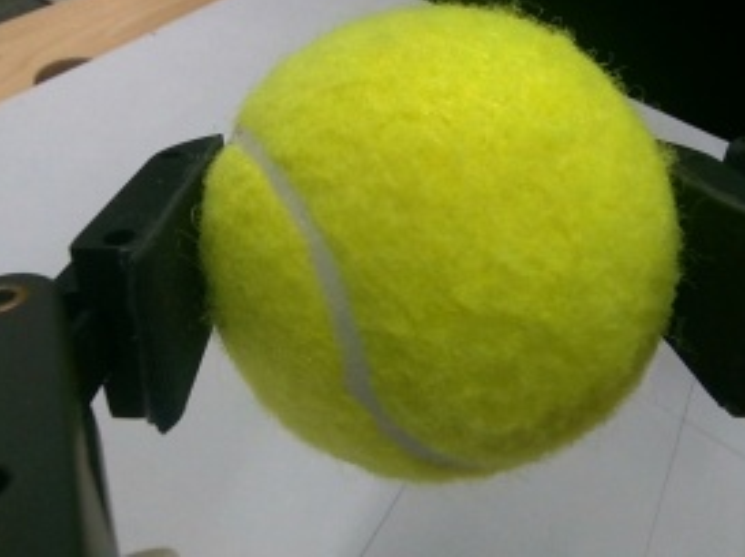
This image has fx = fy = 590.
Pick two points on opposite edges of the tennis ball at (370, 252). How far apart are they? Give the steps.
Actual span ≈ 6.8 cm
Edges: (207, 278), (671, 207)
Span in the image = √((671 − 207)² + (278 − 207)²) = 469 px
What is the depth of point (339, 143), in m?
0.076
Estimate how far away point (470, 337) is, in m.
0.074
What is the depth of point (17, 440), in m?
0.054
